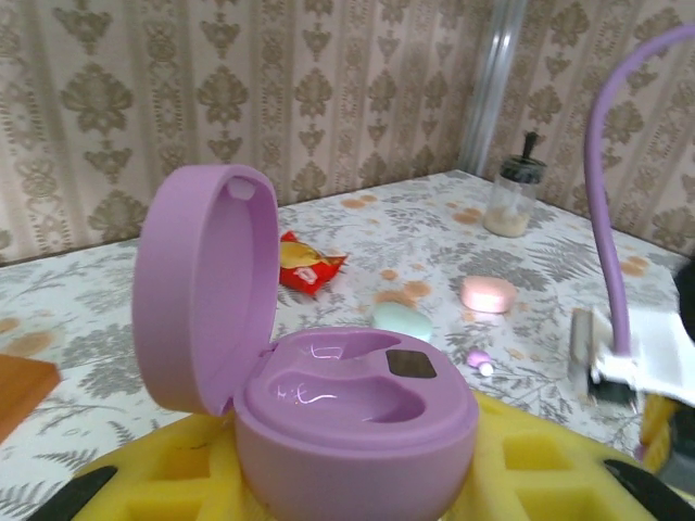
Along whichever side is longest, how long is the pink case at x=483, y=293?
5.7 cm
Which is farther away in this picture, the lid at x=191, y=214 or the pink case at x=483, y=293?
the pink case
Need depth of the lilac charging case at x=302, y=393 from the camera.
7.2 cm
